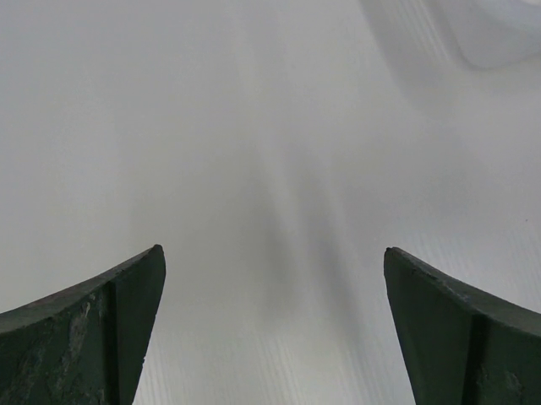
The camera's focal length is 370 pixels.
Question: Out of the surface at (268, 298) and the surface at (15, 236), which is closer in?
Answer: surface at (268, 298)

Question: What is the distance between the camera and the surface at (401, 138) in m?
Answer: 0.273

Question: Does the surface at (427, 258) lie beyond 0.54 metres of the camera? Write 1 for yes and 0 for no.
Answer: 0

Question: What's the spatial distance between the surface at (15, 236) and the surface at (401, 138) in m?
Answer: 0.332

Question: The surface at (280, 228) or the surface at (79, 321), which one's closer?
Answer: surface at (79, 321)

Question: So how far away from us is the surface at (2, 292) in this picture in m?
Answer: 0.313

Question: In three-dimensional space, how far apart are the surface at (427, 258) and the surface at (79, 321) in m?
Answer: 0.227

